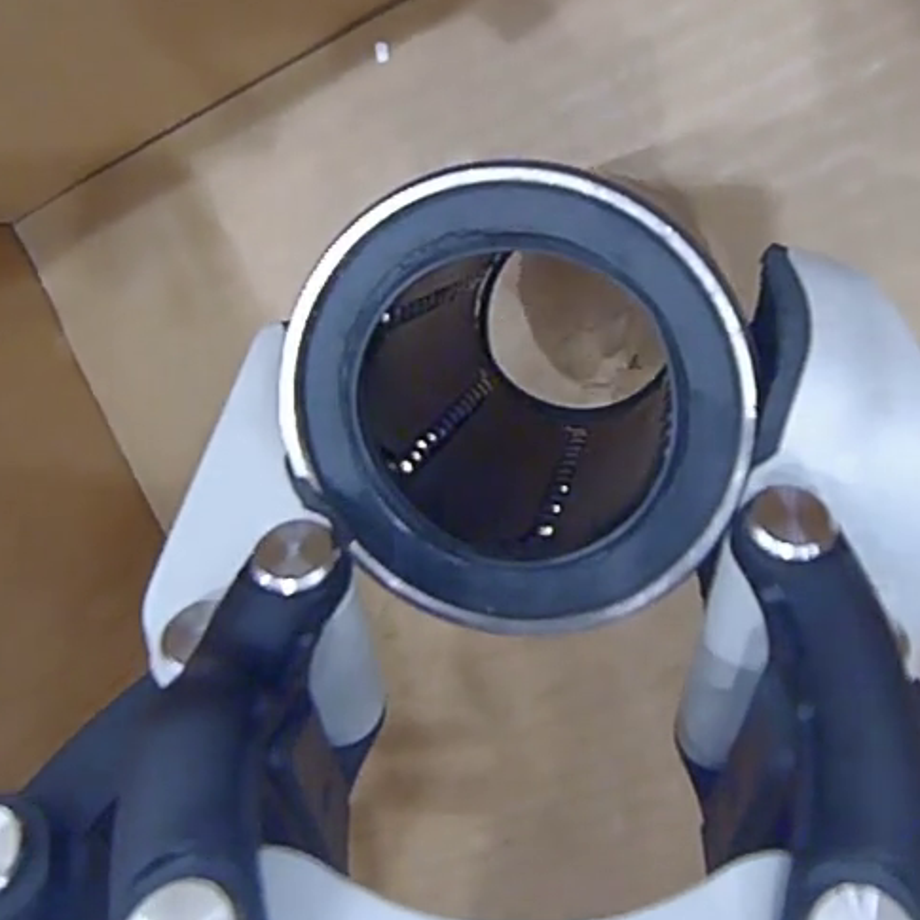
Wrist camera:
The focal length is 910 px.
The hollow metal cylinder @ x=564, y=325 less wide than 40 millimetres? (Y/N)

N.

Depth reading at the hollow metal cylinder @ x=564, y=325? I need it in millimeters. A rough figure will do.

185 millimetres.

